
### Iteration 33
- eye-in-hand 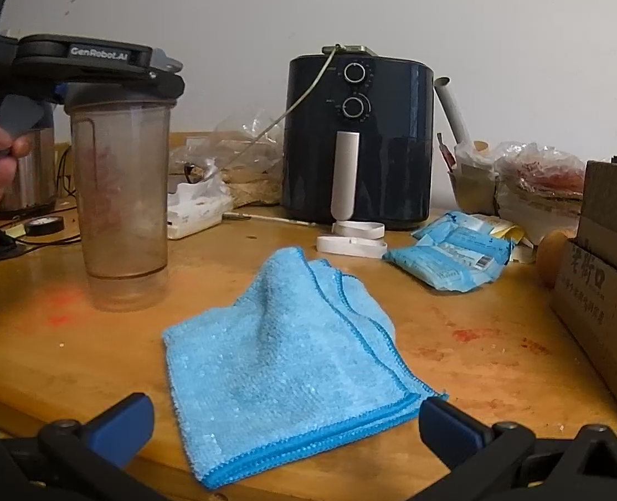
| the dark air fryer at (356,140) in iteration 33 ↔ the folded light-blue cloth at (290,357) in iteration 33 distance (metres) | 0.436 |

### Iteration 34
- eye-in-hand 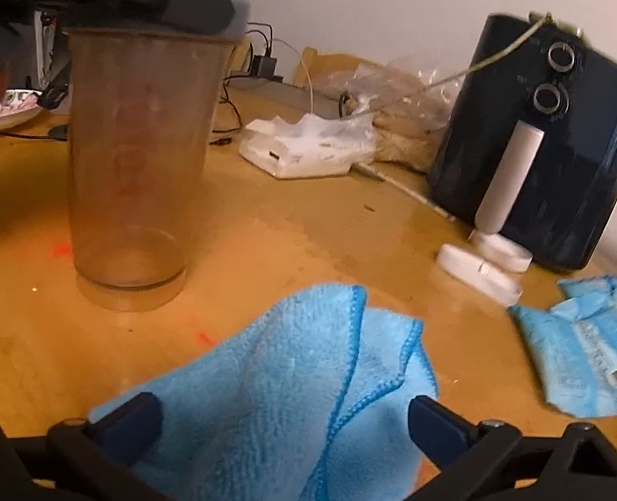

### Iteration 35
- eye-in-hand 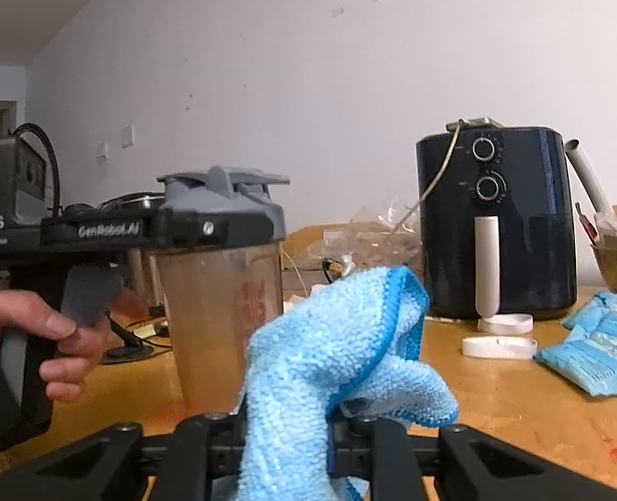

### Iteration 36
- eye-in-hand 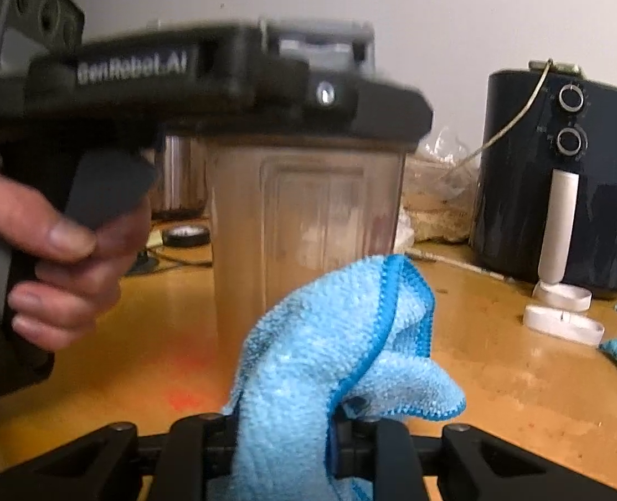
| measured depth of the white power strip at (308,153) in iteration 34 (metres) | 0.469 |

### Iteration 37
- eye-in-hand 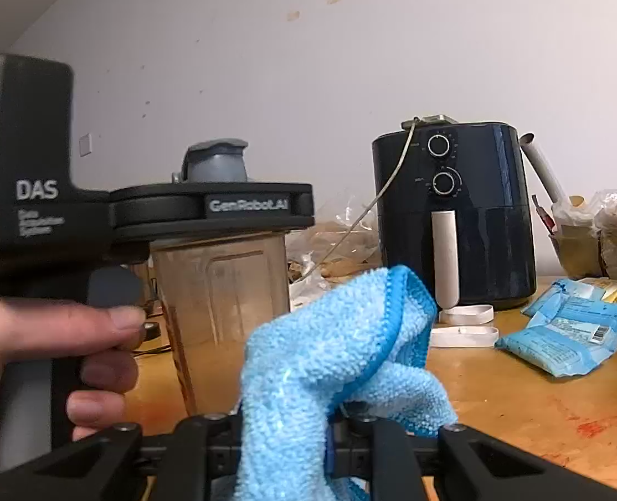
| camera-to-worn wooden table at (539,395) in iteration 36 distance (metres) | 0.252 |

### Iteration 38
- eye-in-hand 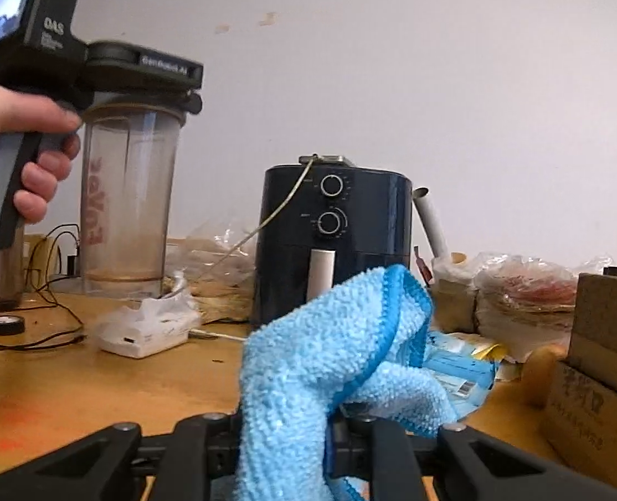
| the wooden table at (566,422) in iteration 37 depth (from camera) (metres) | 0.242 |
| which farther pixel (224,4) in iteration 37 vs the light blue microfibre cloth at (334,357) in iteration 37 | pixel (224,4) in iteration 37 |
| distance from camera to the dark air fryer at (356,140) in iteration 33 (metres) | 0.586 |
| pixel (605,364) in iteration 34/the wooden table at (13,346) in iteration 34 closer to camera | wooden table at (13,346) in iteration 34 |
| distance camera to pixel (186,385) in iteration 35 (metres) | 0.265 |
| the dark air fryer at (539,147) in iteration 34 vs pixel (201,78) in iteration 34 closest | pixel (201,78) in iteration 34 |
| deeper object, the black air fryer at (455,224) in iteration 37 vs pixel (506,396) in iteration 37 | black air fryer at (455,224) in iteration 37 |
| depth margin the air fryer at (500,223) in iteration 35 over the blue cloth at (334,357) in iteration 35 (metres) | 0.445 |
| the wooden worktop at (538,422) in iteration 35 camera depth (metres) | 0.265 |
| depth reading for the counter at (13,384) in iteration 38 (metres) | 0.341 |
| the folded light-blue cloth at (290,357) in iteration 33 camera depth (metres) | 0.218 |
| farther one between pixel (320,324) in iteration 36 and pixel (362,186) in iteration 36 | pixel (362,186) in iteration 36 |
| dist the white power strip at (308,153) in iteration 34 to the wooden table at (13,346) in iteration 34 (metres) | 0.371 |
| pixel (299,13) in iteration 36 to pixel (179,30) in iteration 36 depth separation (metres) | 1.008 |
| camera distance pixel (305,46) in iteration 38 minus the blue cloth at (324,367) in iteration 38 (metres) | 0.987 |
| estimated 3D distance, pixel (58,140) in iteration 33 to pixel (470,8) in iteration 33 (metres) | 1.377 |
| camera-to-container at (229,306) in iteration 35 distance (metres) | 0.250 |
